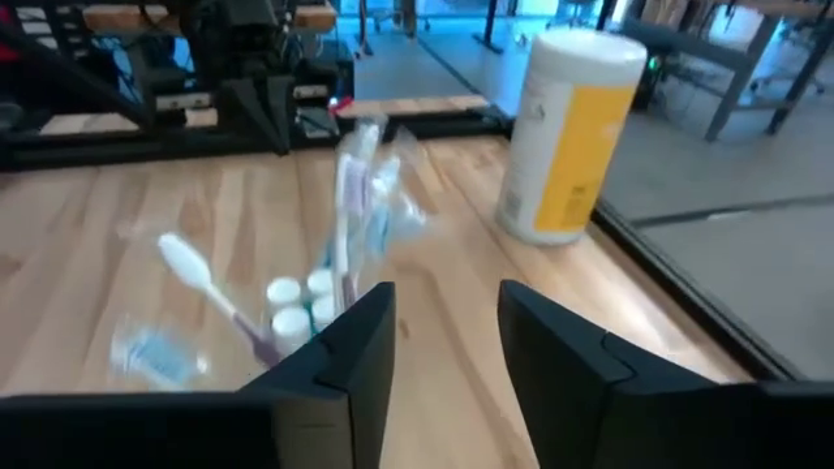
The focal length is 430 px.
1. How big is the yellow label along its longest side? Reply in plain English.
Probably 0.157 m.
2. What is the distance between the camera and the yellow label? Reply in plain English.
The camera is 0.390 m from the yellow label.
